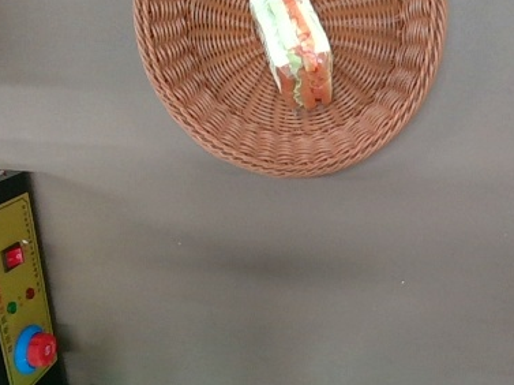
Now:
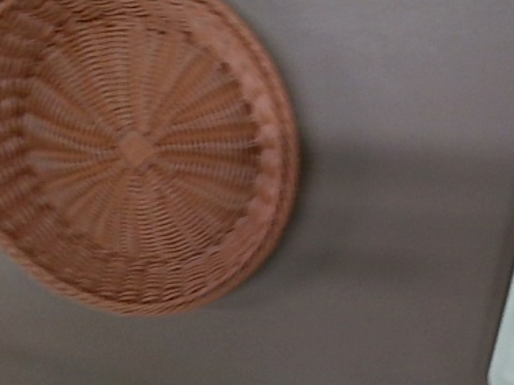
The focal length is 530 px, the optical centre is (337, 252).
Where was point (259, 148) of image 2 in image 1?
[404, 22]
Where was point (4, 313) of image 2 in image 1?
[151, 192]
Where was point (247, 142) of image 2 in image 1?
[393, 17]
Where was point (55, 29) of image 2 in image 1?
out of view
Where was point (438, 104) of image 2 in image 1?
out of view
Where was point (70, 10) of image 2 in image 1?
out of view
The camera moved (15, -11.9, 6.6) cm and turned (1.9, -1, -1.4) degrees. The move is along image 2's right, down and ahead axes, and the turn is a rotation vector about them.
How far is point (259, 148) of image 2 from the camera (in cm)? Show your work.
Match in image 1: (404, 22)
Lens distortion: small
Corrected for the turn = (404, 22) rotated by (-1.9, 1, 1.4) degrees = (418, 44)
Parallax in x = 418 - 259 = 159 px
Pixels from centre = 418 - 337 = 81 px
Depth = (focal length × move right - pixels from centre × move ahead) / parallax = (530 × 15 - 81 × 6.6) / 159 = (7950 - 534.6) / 159 = 7415.4 / 159 = 46.6 cm
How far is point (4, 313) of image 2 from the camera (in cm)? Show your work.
Match in image 1: (151, 192)
Lens distortion: small
Corrected for the turn = (151, 192) rotated by (-1.9, 1, 1.4) degrees = (163, 206)
Parallax in x = 163 - 4 = 159 px
Pixels from centre = 163 - 337 = -174 px
Depth = (focal length × move right - pixels from centre × move ahead) / parallax = (530 × 15 - (-174) × 6.6) / 159 = (7950 - (-1148.4)) / 159 = 9098.4 / 159 = 57.2 cm
